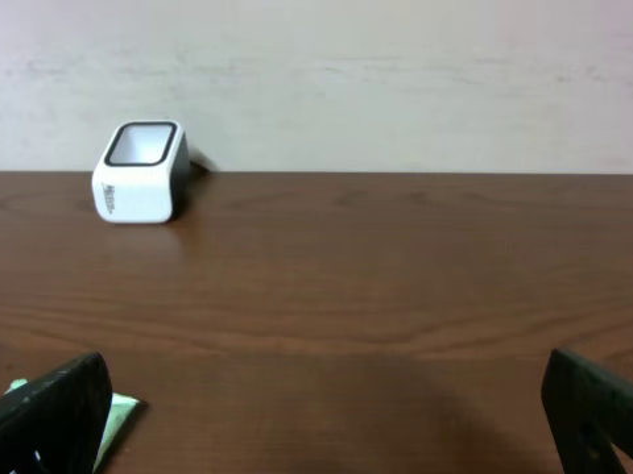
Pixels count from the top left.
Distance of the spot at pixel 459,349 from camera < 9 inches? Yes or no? No
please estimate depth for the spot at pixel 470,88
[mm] 552
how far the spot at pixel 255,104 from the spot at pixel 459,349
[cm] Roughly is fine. 41
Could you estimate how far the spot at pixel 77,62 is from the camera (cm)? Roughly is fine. 56
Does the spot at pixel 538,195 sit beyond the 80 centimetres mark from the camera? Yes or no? No
